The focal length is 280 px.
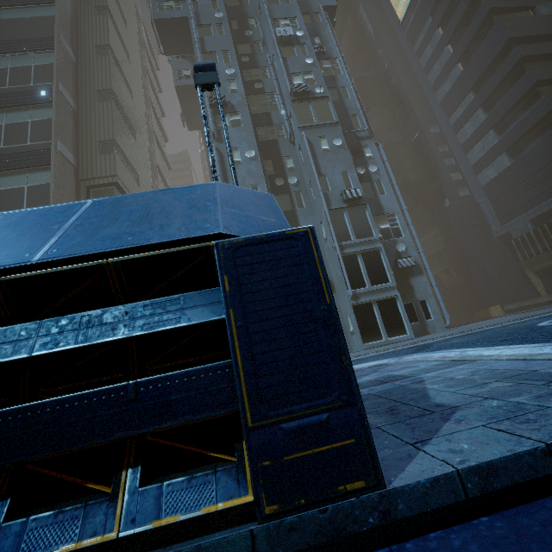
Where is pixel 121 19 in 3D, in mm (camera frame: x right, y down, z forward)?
(-18914, -31348, 33719)

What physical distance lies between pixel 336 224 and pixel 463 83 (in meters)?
27.2

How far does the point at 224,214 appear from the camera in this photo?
170 cm

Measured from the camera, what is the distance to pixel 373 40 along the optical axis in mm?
39062

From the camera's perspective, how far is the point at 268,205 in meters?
2.22

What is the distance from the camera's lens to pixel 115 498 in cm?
107

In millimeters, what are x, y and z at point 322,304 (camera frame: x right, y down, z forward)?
(216, 131, 1293)

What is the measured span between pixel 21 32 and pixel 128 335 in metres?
38.3

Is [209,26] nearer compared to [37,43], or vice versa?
[209,26]

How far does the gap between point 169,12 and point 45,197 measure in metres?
19.2

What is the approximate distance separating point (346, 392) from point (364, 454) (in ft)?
0.79

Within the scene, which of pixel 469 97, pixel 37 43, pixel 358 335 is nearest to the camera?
pixel 358 335

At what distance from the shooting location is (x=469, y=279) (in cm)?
2984

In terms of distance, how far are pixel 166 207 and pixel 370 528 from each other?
1946mm

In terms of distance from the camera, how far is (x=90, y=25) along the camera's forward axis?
28531 mm

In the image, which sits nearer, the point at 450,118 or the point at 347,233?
the point at 347,233

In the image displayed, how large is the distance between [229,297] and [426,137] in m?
39.5

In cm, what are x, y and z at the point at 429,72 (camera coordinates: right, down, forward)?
(1900, -2517, 3406)

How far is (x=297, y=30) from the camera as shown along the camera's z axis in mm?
21781

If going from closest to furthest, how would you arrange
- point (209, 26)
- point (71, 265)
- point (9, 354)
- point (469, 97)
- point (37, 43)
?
1. point (9, 354)
2. point (71, 265)
3. point (209, 26)
4. point (37, 43)
5. point (469, 97)

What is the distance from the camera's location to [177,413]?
1.13 metres

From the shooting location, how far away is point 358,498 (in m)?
1.06

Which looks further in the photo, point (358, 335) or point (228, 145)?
point (358, 335)
